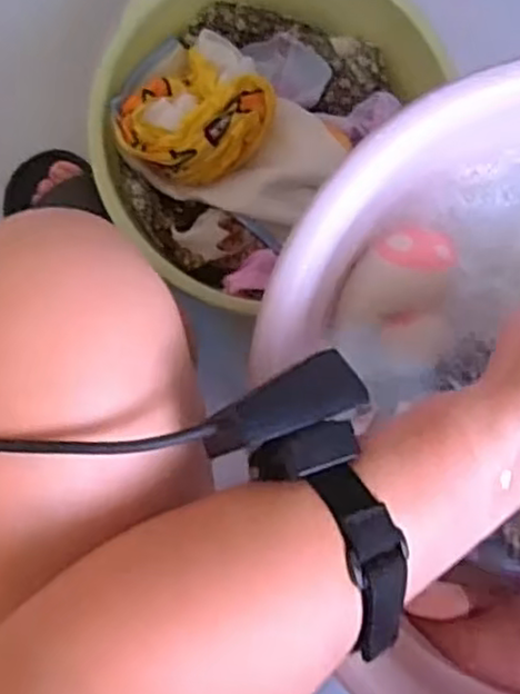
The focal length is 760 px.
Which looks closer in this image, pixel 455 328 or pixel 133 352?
pixel 133 352

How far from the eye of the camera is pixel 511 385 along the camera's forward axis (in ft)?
1.170

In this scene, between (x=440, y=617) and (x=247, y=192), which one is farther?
(x=247, y=192)

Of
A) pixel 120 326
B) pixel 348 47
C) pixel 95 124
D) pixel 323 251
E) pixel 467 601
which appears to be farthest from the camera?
pixel 348 47

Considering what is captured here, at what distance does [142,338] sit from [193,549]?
8.5 cm

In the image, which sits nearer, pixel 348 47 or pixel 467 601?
pixel 467 601

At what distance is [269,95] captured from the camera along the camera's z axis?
68.5 centimetres

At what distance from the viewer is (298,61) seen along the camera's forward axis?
2.471 ft

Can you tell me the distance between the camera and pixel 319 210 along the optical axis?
410 millimetres

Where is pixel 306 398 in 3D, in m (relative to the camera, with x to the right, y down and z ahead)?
(0.019, 0.021, 0.324)

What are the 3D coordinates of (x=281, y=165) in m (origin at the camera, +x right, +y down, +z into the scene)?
(0.020, -0.173, 0.713)

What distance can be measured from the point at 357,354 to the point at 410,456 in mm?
153

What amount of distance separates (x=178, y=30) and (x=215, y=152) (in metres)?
0.149

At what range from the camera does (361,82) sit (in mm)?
752

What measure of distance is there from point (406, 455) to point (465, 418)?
3.6 centimetres

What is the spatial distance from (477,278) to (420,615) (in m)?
0.209

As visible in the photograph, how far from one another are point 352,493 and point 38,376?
13.2 centimetres

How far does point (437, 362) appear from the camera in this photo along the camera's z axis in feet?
1.573

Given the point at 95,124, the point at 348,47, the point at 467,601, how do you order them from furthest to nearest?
the point at 348,47 → the point at 95,124 → the point at 467,601

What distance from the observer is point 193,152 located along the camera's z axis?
680 millimetres

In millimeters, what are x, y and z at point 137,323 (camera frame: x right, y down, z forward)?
(-50, -10, 310)

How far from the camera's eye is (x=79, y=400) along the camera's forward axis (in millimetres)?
300

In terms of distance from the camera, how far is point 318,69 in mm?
752
